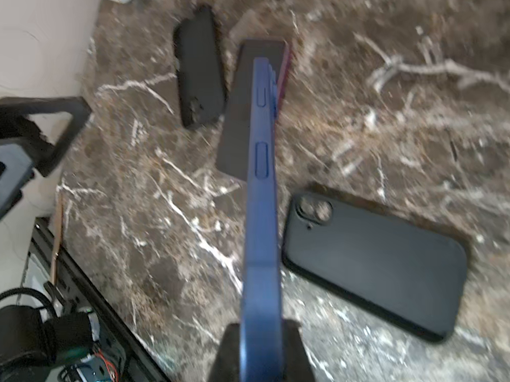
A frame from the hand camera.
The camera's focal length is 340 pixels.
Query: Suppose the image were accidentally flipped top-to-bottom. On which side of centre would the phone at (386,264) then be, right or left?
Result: right
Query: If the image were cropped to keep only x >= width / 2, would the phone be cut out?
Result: no
